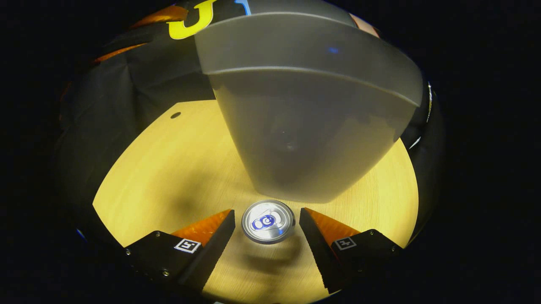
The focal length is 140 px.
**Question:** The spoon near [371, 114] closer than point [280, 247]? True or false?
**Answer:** Not in this picture

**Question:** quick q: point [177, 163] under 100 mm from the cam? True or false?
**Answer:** False

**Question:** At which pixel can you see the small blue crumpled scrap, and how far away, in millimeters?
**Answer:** No small blue crumpled scrap in this image

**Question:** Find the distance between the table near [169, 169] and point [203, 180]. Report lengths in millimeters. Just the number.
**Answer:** 132

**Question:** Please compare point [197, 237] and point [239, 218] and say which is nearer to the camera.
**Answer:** point [197, 237]

